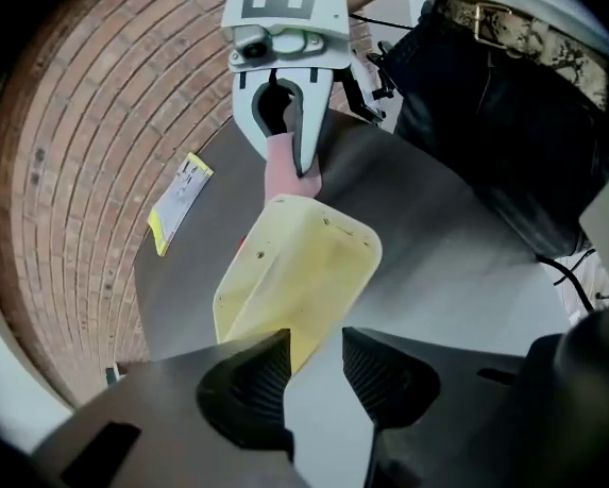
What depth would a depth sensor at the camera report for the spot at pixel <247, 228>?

That's 256 mm.

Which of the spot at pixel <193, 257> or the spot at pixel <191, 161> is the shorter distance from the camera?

Looks like the spot at pixel <193, 257>.

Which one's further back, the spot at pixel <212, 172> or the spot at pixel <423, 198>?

It would be the spot at pixel <212, 172>.

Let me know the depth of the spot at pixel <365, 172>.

Estimated at 200 mm.

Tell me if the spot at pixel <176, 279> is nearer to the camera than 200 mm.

no

